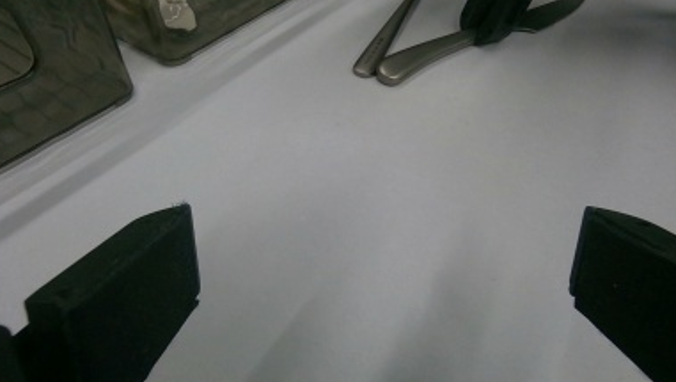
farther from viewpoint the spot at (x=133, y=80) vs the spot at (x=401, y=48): The spot at (x=401, y=48)
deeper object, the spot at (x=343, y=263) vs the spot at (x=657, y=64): The spot at (x=657, y=64)
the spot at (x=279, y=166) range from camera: 17.9 cm
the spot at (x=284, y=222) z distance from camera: 16.0 cm
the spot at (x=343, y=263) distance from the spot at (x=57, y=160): 13.2 cm
